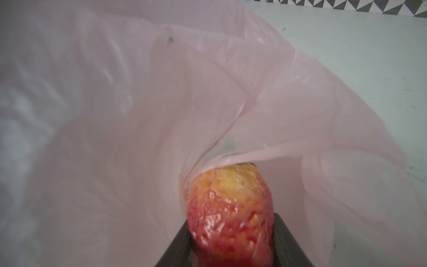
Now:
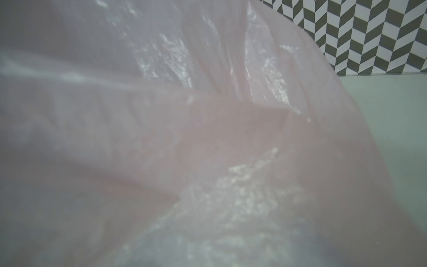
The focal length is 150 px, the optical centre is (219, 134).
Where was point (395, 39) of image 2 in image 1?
out of view
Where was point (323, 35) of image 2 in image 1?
out of view
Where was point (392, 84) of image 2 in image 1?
out of view
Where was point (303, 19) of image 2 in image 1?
out of view
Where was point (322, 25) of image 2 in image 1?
out of view
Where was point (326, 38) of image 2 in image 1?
out of view
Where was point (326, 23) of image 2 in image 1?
out of view
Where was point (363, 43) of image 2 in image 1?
out of view
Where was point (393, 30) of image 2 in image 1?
out of view
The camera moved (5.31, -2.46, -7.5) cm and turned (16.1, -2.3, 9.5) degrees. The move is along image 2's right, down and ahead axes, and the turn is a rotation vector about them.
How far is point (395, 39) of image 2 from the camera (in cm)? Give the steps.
In image 1: out of view, so can't triangulate
Depth by eye: about 28.9 cm
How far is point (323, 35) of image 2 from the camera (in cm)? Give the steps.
In image 1: out of view, so can't triangulate
Depth by eye: about 34.6 cm
